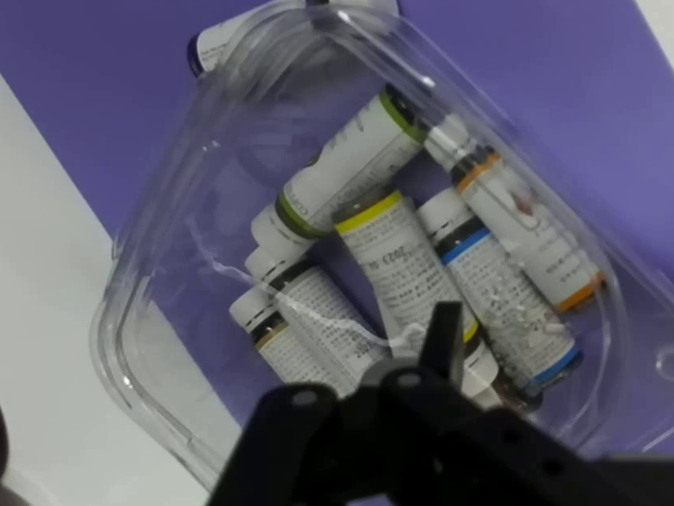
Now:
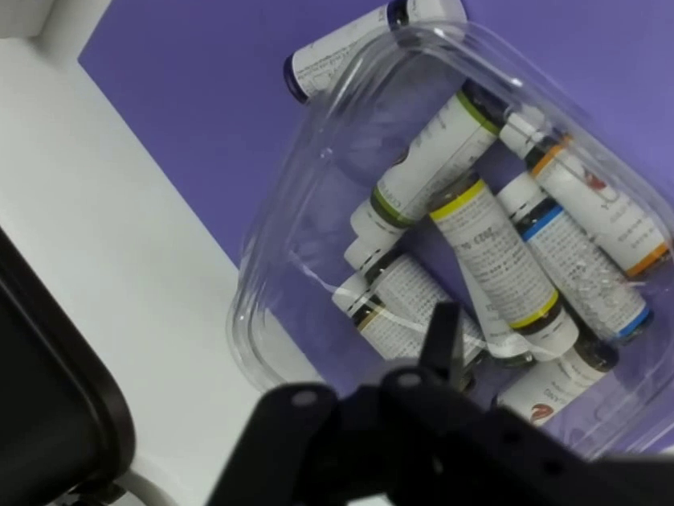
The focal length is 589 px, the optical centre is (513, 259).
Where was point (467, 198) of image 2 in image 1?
[377, 211]
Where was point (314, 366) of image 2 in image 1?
[210, 384]
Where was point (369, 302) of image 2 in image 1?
[270, 318]
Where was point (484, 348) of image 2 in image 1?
hidden
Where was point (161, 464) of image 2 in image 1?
[32, 477]
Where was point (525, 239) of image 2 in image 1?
[445, 262]
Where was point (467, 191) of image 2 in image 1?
[378, 204]
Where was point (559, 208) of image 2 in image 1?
[485, 231]
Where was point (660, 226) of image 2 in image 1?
[589, 262]
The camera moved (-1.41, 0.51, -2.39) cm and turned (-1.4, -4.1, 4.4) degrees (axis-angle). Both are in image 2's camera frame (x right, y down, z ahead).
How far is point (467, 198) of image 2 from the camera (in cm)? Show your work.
Match in image 1: (377, 211)
Lens distortion: small
Without the rotation = (377, 211) rotated by (1.4, 4.1, -4.4) degrees = (417, 206)
Disparity in x = 417 - 467 = -50 px
Pixels from centre = 417 - 513 = -96 px
Depth = (focal length × move right - pixels from centre × move ahead) / disparity = (589 × (-1.41) - (-96) × (-2.39)) / (-50) = (-830.49 - 229.44) / (-50) = -1059.93 / (-50) = 21.2 cm
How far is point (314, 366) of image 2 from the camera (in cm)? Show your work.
Match in image 1: (210, 384)
Lens distortion: small
Without the rotation = (210, 384) rotated by (1.4, 4.1, -4.4) degrees = (272, 386)
Disparity in x = 272 - 314 = -42 px
Pixels from centre = 272 - 513 = -241 px
Depth = (focal length × move right - pixels from centre × move ahead) / disparity = (589 × (-1.41) - (-241) × (-2.39)) / (-42) = (-830.49 - 575.99) / (-42) = -1406.48 / (-42) = 33.5 cm
